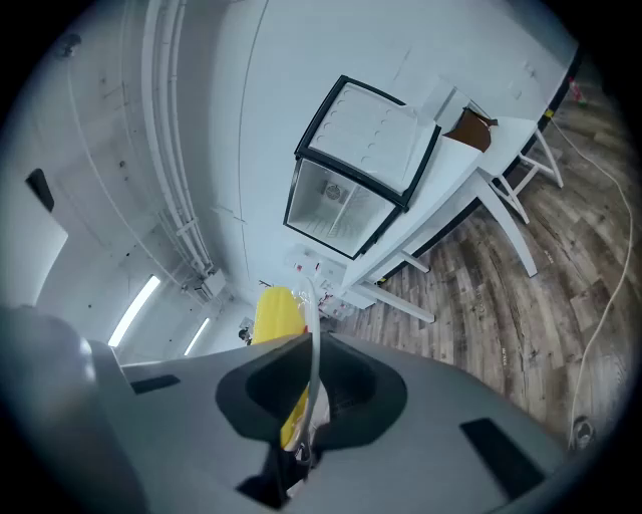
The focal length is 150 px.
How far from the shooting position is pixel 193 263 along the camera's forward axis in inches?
99.59

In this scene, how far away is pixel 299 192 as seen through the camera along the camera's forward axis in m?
0.710

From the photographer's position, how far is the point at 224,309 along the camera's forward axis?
15.106 ft

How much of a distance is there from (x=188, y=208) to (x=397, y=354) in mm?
2459

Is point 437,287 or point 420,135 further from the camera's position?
point 437,287

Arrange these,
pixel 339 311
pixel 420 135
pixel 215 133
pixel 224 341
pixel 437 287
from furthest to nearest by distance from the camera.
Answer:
1. pixel 224 341
2. pixel 339 311
3. pixel 215 133
4. pixel 437 287
5. pixel 420 135

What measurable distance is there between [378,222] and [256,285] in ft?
11.351

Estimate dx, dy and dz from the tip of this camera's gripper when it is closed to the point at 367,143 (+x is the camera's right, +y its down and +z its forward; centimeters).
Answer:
(19.0, -47.3, 35.0)

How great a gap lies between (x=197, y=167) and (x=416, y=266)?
286.2cm

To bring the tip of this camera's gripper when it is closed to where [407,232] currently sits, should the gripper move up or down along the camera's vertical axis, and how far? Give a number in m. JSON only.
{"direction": "up", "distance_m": 0.148}

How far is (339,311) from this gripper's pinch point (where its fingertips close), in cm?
251.7

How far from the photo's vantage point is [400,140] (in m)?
0.441

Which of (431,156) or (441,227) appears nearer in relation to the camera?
(431,156)

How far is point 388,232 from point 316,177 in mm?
490

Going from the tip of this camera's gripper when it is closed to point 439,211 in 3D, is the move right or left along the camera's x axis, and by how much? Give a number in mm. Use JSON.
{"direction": "right", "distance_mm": 398}

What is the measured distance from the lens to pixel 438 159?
42.2cm

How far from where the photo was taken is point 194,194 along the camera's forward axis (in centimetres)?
194.7

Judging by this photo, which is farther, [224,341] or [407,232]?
[224,341]

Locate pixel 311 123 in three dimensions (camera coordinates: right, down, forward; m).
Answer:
(-0.020, -0.500, 0.453)

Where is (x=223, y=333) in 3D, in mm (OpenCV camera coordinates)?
(-3031, 2414, 4176)

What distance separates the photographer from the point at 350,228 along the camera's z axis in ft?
3.149

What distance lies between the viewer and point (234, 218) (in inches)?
80.32

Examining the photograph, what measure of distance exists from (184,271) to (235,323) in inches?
101.72

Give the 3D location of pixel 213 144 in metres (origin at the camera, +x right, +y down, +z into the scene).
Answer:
(-1.161, -1.288, 1.259)

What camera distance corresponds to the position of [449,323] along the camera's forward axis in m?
0.781

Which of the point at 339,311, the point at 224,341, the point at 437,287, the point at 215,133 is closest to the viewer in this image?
the point at 437,287

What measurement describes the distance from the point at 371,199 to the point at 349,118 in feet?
1.389
